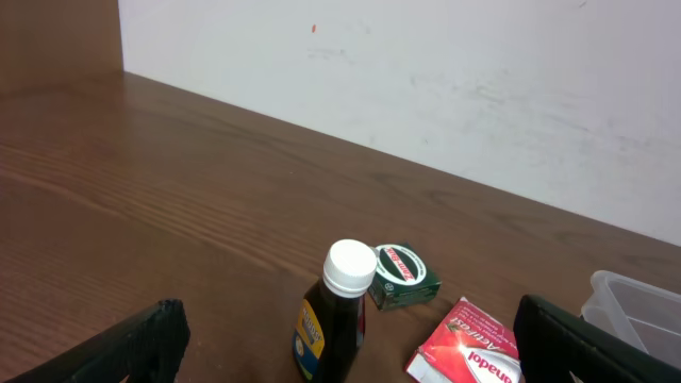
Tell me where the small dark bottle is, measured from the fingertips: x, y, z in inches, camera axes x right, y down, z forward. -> (-0.3, 1.8, 4.4)
